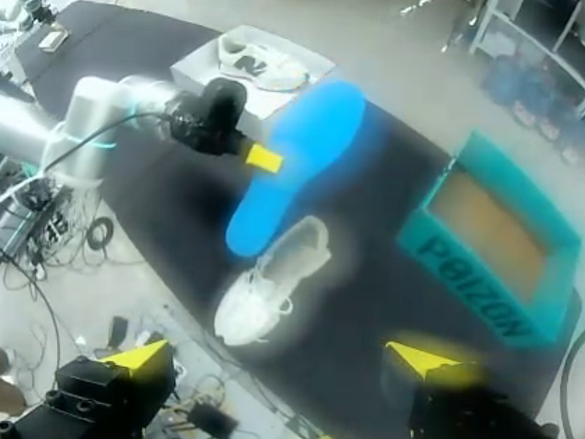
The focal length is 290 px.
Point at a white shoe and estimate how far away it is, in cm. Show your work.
Location: (255, 303)
Edges: (223, 338), (327, 229)
Apparent span = √((327 - 223)² + (338 - 229)²) = 151 px
Actual span ≈ 27.3 cm
Depth = focal length · actual span / apparent span = 290 · 27.3 / 151 = 52.4 cm
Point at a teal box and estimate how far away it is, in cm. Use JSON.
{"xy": [521, 324], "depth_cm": 41.6}
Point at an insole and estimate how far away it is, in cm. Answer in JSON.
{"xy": [316, 128], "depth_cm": 33.2}
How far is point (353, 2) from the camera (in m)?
2.214
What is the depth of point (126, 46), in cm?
92.7
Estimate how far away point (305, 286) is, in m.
0.585
